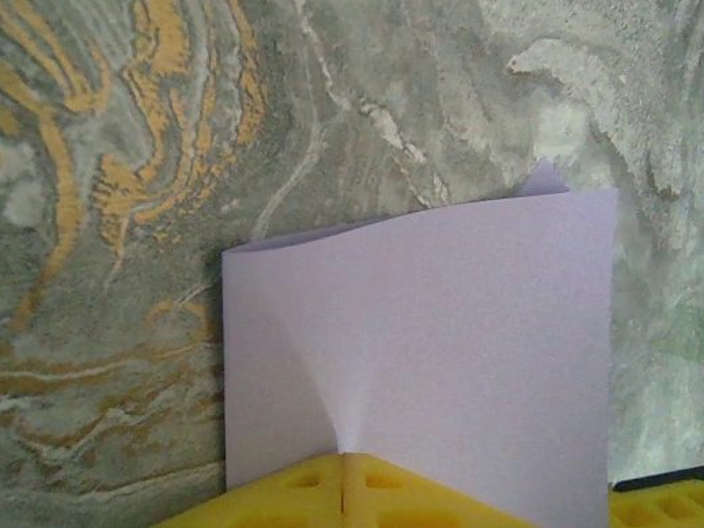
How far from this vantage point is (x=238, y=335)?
2.79 inches

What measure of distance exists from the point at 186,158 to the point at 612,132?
4.60 inches

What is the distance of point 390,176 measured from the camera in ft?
0.28

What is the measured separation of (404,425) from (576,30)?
0.09 meters

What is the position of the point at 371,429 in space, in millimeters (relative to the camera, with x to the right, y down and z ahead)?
(3, 29, 93)

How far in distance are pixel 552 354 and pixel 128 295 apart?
93 millimetres

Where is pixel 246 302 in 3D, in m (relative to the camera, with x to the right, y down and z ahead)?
(-0.014, 0.005, 0.070)

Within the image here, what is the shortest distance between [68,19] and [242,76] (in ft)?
0.07

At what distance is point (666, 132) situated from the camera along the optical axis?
0.17 metres

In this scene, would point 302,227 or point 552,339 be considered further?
point 552,339

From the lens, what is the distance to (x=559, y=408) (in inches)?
4.81

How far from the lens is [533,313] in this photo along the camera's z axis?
0.374 feet

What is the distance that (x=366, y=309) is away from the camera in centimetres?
8.6

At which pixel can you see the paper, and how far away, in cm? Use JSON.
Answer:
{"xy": [432, 324], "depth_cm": 9.7}

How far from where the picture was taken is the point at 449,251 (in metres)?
0.10

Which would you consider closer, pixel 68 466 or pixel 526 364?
pixel 68 466

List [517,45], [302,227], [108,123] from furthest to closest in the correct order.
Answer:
[517,45]
[302,227]
[108,123]

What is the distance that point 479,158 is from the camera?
10.1 centimetres
